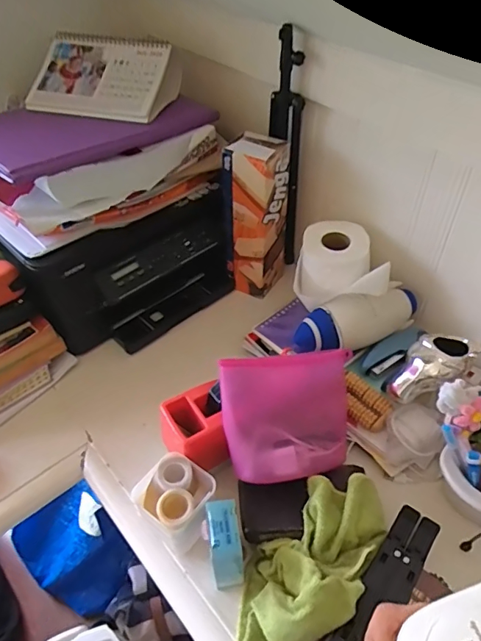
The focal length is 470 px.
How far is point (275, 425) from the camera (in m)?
0.576
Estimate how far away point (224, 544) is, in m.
0.505
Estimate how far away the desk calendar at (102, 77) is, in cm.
79.1
